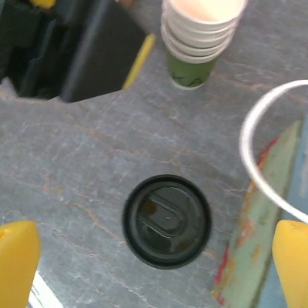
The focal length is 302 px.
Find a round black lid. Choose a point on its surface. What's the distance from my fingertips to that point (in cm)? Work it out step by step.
Where the fingertips would meet: pixel (155, 234), depth: about 9.3 cm
Round black lid: pixel (166, 221), depth: about 28.5 cm
Forward = object depth - fingertip depth = 28.5 - 9.3 = 19.2 cm
Right of the fingertips: about 1.1 cm
Down from the fingertips: about 6.0 cm
Total distance = sqrt(forward^2 + right^2 + down^2) = sqrt(19.2^2 + 1.1^2 + 6.0^2) = 20.1 cm
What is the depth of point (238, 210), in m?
0.403
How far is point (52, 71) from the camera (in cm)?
15.1
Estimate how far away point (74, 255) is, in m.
0.380
